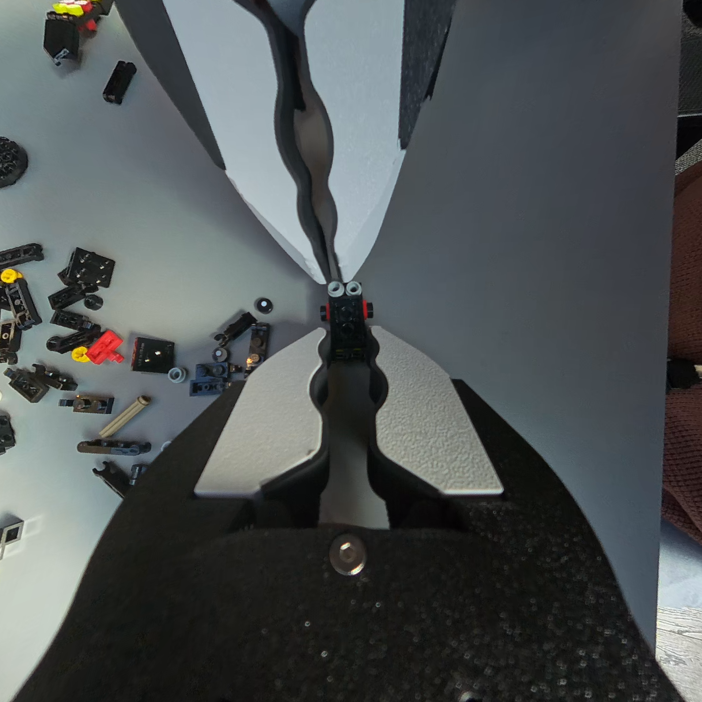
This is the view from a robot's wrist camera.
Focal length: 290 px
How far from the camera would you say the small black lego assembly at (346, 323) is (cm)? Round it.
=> 14 cm
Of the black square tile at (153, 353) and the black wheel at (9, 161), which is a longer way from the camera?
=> the black wheel
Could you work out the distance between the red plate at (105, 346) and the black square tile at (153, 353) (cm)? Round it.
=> 3 cm
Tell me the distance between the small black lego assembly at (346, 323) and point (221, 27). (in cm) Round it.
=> 10 cm
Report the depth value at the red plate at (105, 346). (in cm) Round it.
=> 15 cm
